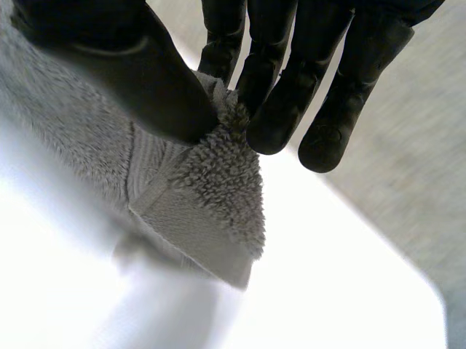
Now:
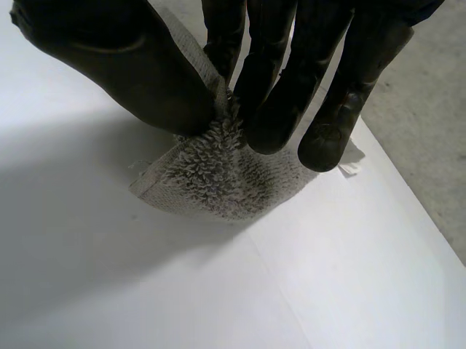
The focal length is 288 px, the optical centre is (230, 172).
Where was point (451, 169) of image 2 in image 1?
[441, 172]
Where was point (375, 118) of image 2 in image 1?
[359, 141]
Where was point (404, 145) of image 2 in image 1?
[392, 159]
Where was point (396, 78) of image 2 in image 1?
[366, 103]
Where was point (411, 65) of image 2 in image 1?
[376, 89]
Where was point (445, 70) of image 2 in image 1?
[405, 87]
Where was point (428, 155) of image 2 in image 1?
[416, 164]
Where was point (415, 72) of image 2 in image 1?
[380, 94]
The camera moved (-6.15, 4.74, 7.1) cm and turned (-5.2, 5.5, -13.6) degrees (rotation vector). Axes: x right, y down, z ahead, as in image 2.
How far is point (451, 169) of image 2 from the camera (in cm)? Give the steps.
In image 1: (441, 172)
Lens distortion: small
Corrected for the turn = (441, 172) rotated by (5.2, -5.5, 13.6) degrees = (398, 190)
Disparity in x = 398 − 451 = -53 px
Pixels from centre = 398 − 230 = 168 px
Depth = (focal length × move right − pixels from centre × move ahead) ÷ disparity = (288 × (-6.15) − 168 × 7.1) ÷ (-53) = (-1771.2 − 1192.8) ÷ (-53) = -2964 ÷ (-53) = 55.9 cm
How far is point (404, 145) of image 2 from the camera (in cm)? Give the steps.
In image 1: (392, 159)
Lens distortion: small
Corrected for the turn = (392, 159) rotated by (5.2, -5.5, 13.6) degrees = (359, 168)
Disparity in x = 359 − 404 = -45 px
Pixels from centre = 359 − 230 = 129 px
Depth = (focal length × move right − pixels from centre × move ahead) ÷ disparity = (288 × (-6.15) − 129 × 7.1) ÷ (-45) = (-1771.2 − 915.9) ÷ (-45) = -2687.1 ÷ (-45) = 59.7 cm
